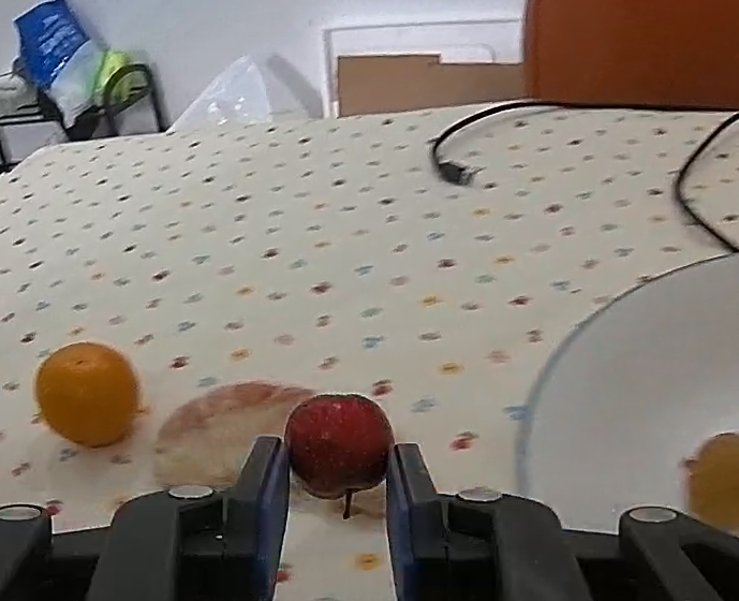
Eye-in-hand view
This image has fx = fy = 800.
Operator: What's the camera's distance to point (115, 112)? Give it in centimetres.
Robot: ~182cm
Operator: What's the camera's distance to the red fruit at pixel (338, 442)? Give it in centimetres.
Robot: ~13cm
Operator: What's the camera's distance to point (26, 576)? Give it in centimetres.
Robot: ~8cm
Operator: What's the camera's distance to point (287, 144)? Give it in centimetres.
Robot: ~53cm
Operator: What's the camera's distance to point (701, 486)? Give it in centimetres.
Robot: ~20cm
